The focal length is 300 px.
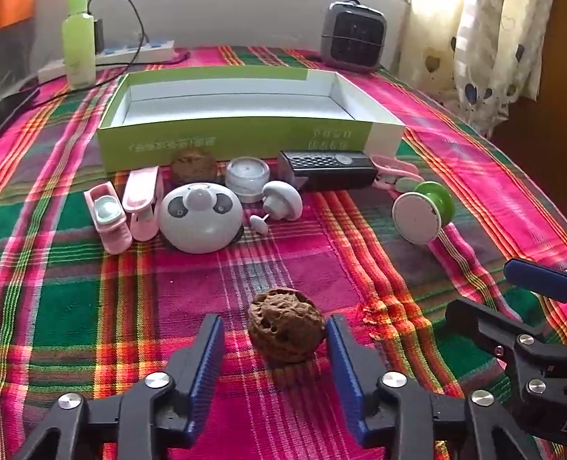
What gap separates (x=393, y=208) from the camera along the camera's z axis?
0.605 feet

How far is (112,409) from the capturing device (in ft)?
0.201

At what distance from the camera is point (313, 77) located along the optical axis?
32.9cm

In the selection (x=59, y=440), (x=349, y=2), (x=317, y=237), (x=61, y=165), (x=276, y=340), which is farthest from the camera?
(x=349, y=2)

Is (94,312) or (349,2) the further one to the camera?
(349,2)

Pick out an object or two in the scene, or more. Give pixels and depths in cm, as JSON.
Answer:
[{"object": "green bottle", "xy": [79, 39], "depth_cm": 28.1}, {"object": "small jar", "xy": [248, 176], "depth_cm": 17.9}, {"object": "power strip", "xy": [127, 56], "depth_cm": 39.6}, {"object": "panda gadget", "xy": [201, 216], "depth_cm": 15.1}, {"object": "black remote", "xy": [326, 167], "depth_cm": 19.2}, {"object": "brown walnut", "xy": [285, 325], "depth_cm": 10.9}]

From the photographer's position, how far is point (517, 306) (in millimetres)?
156

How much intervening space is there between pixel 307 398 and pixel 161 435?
6.7 centimetres

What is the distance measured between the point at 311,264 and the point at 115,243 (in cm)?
10.7

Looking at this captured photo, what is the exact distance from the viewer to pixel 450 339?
0.135 metres

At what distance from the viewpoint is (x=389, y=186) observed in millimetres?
223

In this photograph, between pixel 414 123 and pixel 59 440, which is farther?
pixel 414 123

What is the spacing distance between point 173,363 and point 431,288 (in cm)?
14.3

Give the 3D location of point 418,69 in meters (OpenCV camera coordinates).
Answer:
(0.370, -0.444, 0.689)

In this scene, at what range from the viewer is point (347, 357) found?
0.286 ft

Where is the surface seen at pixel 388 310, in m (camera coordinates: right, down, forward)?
(0.054, 0.041, 0.145)

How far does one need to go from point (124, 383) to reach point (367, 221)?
165 millimetres

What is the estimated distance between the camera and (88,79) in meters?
0.330
